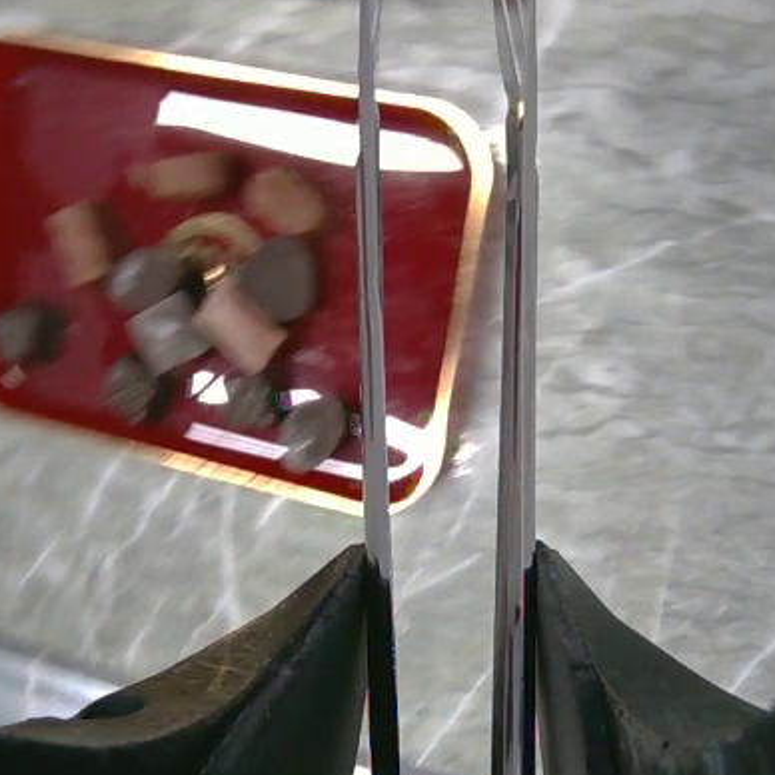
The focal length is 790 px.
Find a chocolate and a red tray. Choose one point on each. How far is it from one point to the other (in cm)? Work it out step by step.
Chocolate: pixel (278, 278), depth ≈ 32.5 cm
Red tray: pixel (66, 114), depth ≈ 34.6 cm
Difference across the image ≈ 12.8 cm
Depth difference = 34.6 - 32.5 = 2.1 cm
Total distance = √(difference across the image² + depth difference²) = √(12.8² + 2.1²) = 13.0 cm
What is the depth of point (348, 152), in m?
0.32
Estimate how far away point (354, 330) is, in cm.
34.1
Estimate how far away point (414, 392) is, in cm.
34.1
